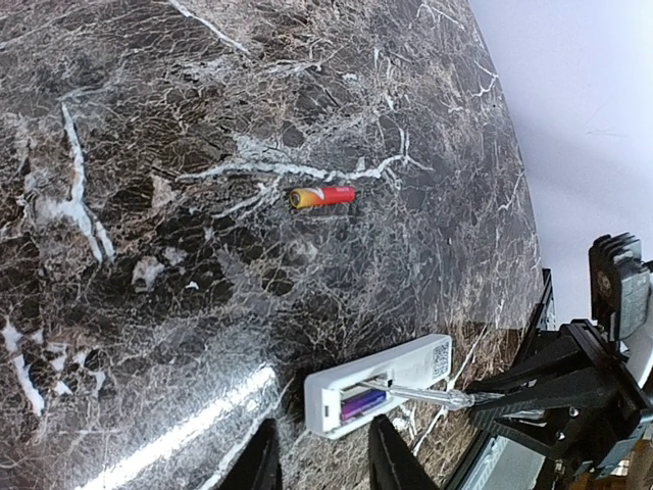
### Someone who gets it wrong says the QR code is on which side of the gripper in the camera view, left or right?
Left

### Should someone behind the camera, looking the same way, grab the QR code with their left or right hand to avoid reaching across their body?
Right

